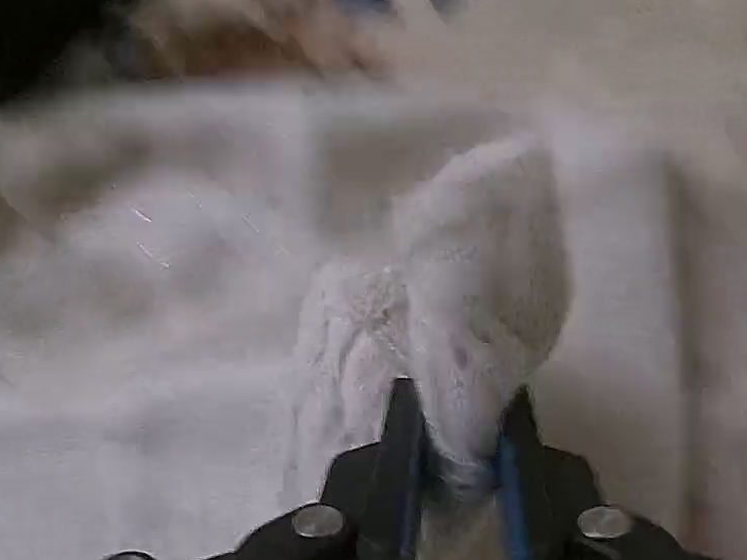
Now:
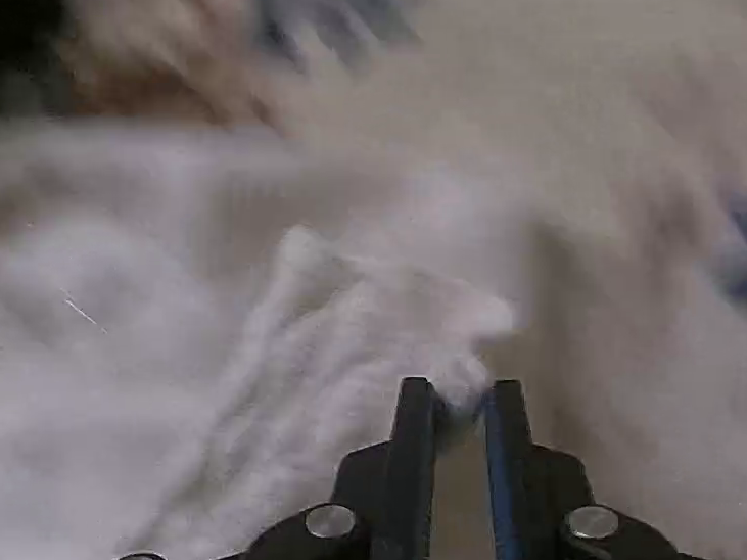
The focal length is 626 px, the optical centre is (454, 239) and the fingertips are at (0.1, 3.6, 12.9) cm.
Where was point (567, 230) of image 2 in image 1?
[690, 167]
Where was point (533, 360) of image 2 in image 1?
[667, 299]
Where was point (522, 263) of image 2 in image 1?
[651, 201]
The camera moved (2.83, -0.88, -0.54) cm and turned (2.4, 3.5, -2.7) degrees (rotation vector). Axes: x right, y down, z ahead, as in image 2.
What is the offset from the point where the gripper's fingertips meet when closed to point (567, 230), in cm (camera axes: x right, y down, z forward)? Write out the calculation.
In image 1: (690, 167)
Lens distortion: too large to triangulate
Depth ≈ 21.1 cm
Right of the camera = (x − centre x) × depth ÷ focal length = (567 − 454) × 21.1 ÷ 626 = 3.8 cm
Down from the camera = (y − centre y) × depth ÷ focal length = (230 − 239) × 21.1 ÷ 626 = -0.3 cm
From the fingertips = (right, down, depth) − fingertips = (3.8, -0.3, 21.1) − (0.1, 3.6, 12.9) = (3.7, -3.9, 8.2) cm
Between the fingers? no
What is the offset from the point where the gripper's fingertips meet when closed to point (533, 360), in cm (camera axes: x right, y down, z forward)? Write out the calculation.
In image 1: (667, 299)
Lens distortion: small
Corrected for the turn = (667, 299) rotated by (-2.4, -3.5, 2.7) degrees = (623, 333)
Disparity in x = 623 − 533 = 90 px
Pixels from centre = 623 − 454 = 169 px
Depth = (focal length × move right − pixels from centre × move ahead) ÷ disparity = (626 × 2.83 − 169 × (-0.54)) ÷ 90 = (1771.58 − (-91.26)) ÷ 90 = 1862.84 ÷ 90 = 20.7 cm
Right of the camera = (x − centre x) × depth ÷ focal length = (533 − 454) × 20.7 ÷ 626 = 2.6 cm
Down from the camera = (y − centre y) × depth ÷ focal length = (360 − 239) × 20.7 ÷ 626 = 4.0 cm
From the fingertips = (right, down, depth) − fingertips = (2.6, 4.0, 20.7) − (0.1, 3.6, 12.9) = (2.5, 0.4, 7.8) cm
Between the fingers? no
